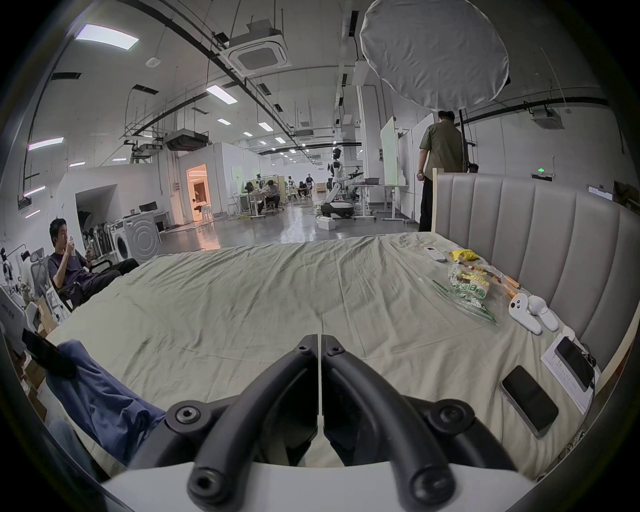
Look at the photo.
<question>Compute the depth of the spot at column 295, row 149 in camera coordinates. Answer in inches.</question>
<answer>I'd estimate 243.7 inches.</answer>
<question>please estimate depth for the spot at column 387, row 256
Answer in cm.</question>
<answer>About 73.5 centimeters from the camera.</answer>
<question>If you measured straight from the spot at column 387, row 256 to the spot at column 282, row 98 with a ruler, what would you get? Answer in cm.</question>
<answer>They're about 722.1 centimeters apart.</answer>
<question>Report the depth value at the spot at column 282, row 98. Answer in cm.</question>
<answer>Approximately 506.2 centimeters.</answer>
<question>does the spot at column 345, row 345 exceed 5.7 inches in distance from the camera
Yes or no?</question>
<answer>Yes</answer>
